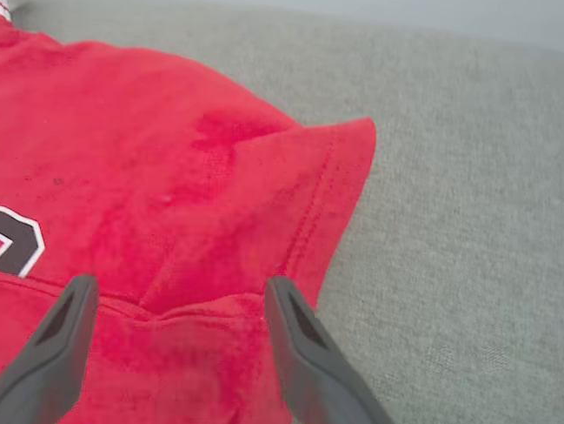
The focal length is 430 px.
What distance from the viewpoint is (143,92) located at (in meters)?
0.221

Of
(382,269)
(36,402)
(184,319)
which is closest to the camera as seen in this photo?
(36,402)

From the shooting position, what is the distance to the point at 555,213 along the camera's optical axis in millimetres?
232

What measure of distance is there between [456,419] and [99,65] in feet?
0.808

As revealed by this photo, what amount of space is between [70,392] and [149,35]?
271mm

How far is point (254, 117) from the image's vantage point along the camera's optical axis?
193mm

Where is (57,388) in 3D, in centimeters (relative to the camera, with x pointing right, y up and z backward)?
(-4.1, -3.3, -7.2)

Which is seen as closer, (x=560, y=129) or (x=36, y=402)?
(x=36, y=402)

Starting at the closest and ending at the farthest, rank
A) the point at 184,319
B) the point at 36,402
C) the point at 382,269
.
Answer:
the point at 36,402 < the point at 184,319 < the point at 382,269

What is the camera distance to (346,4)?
0.504 metres

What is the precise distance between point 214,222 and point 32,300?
90 millimetres

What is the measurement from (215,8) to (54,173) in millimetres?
182

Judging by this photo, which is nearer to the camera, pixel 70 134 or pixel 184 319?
pixel 184 319

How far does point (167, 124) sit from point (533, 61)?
228mm

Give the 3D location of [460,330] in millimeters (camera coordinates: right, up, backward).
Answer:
(70, -48, -196)

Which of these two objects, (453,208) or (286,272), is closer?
(286,272)

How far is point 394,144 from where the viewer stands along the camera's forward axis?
0.244 meters

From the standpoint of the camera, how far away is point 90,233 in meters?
0.192

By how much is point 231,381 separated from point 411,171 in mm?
141

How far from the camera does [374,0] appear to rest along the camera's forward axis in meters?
0.496

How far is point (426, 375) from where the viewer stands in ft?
0.607

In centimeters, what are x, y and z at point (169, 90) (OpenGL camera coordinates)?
(-5.7, 6.2, -21.4)

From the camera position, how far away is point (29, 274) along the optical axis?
7.09 inches
